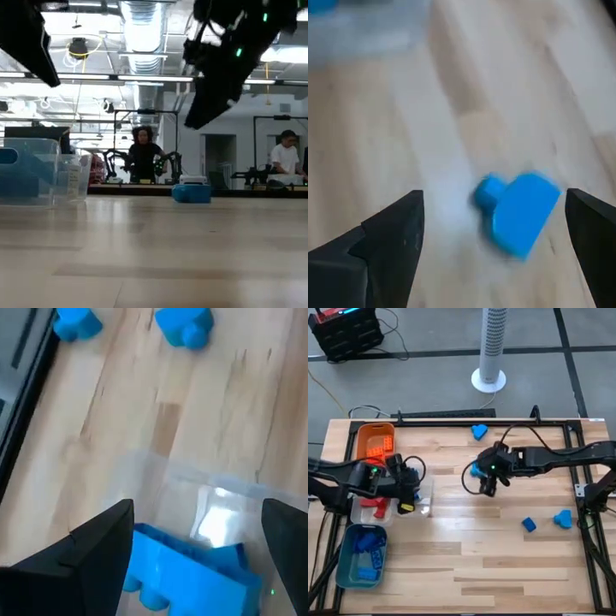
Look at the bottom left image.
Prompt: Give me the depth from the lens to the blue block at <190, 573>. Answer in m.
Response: 0.204 m

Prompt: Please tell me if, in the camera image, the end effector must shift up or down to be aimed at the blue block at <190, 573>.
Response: Down

